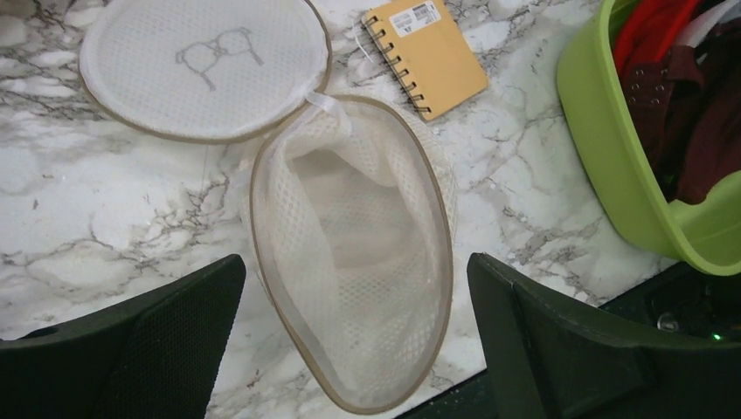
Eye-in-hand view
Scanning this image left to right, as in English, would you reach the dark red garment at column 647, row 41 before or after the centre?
after
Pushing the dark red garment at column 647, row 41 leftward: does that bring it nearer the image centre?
yes
